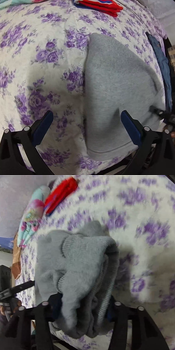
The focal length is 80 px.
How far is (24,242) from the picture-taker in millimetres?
508

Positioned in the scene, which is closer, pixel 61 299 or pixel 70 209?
pixel 61 299

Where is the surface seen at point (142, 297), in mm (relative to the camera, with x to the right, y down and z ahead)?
(78, 46, 89)

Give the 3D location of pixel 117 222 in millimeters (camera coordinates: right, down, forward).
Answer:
(55, -72, 128)

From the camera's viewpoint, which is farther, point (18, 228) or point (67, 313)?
point (18, 228)

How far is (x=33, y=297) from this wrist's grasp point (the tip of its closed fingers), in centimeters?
33.0

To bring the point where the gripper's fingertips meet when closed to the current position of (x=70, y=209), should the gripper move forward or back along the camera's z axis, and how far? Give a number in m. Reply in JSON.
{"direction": "forward", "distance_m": 0.104}

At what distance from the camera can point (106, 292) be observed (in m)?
0.09

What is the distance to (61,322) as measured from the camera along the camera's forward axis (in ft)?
0.24

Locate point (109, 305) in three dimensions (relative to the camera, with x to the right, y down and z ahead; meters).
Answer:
(0.024, 0.046, 0.080)

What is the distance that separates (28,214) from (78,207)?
1.105ft

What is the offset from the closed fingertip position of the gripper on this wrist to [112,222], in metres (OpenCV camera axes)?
(0.054, -0.116, 0.008)

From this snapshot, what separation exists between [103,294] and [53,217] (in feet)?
1.17

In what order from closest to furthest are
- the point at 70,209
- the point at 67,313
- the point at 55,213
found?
1. the point at 67,313
2. the point at 70,209
3. the point at 55,213

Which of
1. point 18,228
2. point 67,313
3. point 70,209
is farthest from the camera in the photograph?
point 18,228

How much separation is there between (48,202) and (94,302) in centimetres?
49.8

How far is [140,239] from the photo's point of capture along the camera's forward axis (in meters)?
0.10

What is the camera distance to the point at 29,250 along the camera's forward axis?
44.0cm

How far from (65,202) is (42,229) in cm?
17.2

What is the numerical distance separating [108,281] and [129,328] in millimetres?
89

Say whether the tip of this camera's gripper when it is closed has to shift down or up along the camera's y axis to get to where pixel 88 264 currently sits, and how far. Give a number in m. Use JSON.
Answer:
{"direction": "up", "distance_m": 0.040}

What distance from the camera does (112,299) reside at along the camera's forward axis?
86 mm

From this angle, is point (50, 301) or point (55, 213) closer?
point (50, 301)

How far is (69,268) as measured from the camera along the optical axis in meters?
0.09

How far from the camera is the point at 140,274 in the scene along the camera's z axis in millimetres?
97

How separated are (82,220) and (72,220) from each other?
4.0cm

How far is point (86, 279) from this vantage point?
0.250 feet
